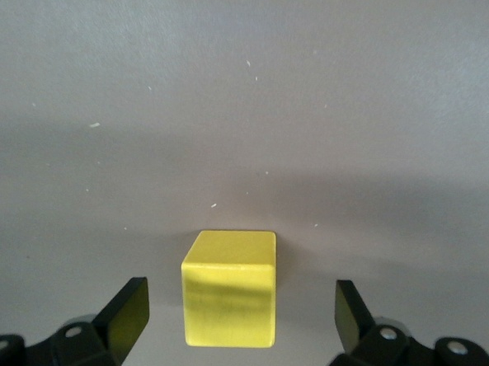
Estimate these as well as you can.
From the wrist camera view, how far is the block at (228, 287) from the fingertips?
About 0.4 inches.
